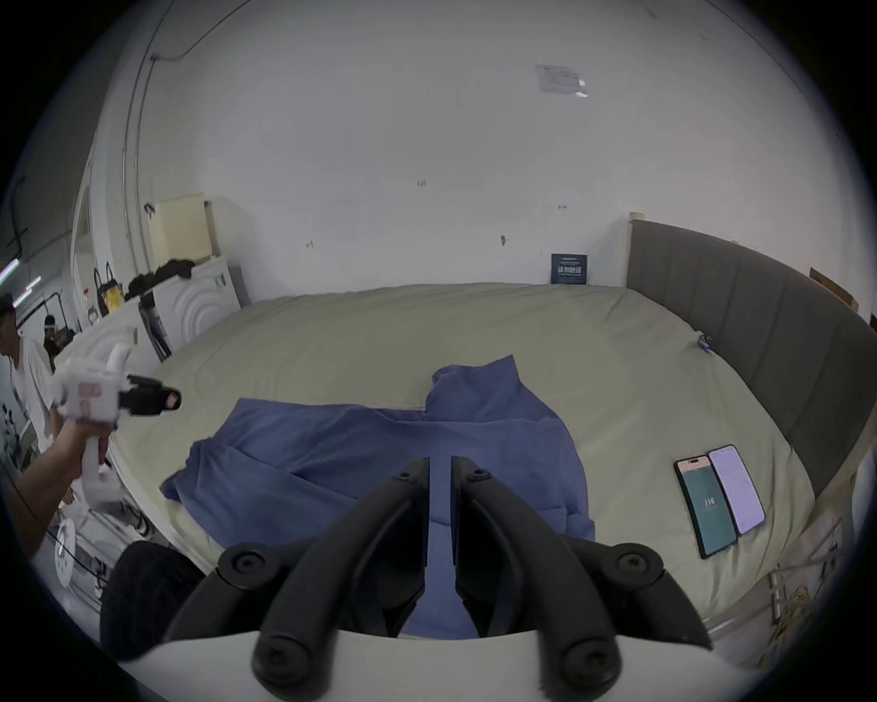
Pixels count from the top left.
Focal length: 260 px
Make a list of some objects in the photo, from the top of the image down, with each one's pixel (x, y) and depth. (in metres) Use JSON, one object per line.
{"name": "dark blue sign", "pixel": [567, 269], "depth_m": 1.056}
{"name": "blue cloth garment", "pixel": [274, 473], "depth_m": 0.307}

